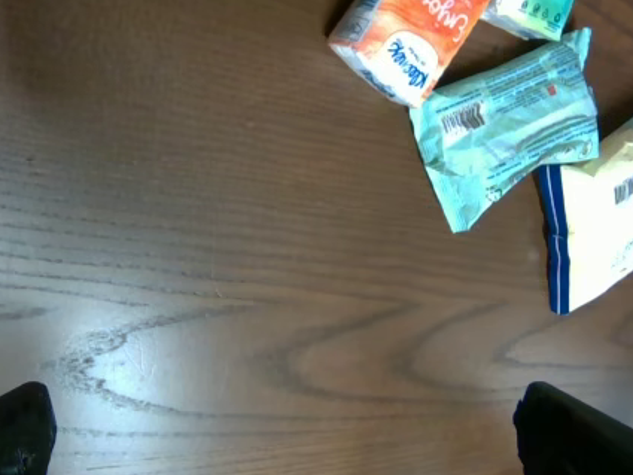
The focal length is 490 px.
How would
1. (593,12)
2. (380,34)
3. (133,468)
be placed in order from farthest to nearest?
(593,12)
(133,468)
(380,34)

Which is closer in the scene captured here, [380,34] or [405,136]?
[380,34]

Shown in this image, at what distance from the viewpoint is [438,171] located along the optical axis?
27.9 centimetres

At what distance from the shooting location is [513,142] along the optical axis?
27.0cm

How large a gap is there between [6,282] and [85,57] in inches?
4.17

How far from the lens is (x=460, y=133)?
264mm

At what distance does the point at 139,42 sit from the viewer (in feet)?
0.663

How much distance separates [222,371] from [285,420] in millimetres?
63

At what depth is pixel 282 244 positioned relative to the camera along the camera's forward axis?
26.6 cm

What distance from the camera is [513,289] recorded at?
0.368m

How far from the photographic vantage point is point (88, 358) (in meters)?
0.237

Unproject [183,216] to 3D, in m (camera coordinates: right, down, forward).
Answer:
(-0.066, -0.010, 0.236)

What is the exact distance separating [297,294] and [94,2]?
17.7 centimetres

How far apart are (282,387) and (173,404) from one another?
67mm

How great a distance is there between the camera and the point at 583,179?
31.0cm

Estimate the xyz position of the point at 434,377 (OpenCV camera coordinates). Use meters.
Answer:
(0.085, 0.103, 0.361)

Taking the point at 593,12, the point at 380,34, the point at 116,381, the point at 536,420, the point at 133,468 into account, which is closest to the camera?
the point at 536,420

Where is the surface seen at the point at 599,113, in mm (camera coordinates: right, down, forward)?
(195, -85, 347)

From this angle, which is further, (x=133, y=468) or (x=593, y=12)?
(x=593, y=12)

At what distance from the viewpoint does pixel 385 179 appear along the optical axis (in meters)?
0.283

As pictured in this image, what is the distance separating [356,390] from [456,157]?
166 millimetres

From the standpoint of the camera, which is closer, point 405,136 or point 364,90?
point 364,90

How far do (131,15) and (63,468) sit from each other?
0.232 m
